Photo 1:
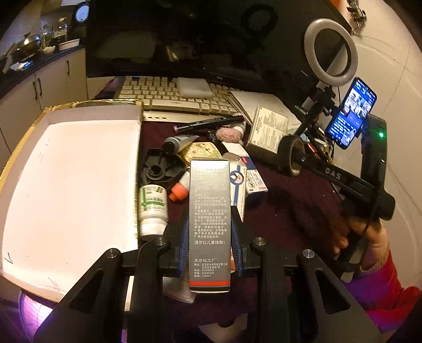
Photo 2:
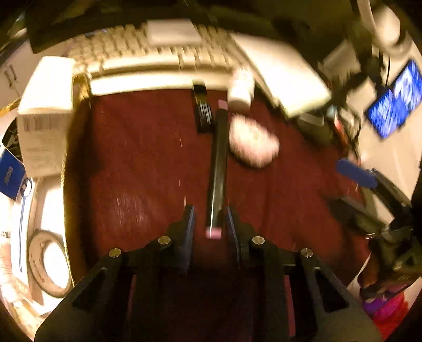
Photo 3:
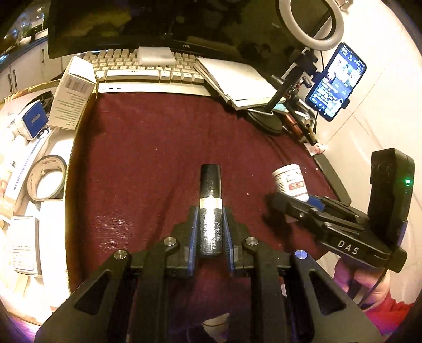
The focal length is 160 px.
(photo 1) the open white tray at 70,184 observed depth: 160 mm
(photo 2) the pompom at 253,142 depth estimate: 152 mm
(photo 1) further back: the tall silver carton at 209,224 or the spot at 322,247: The spot at 322,247
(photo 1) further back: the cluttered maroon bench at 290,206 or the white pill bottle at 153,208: The cluttered maroon bench
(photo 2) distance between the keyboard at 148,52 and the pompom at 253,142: 189 mm
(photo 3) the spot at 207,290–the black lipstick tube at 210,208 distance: 82 mm
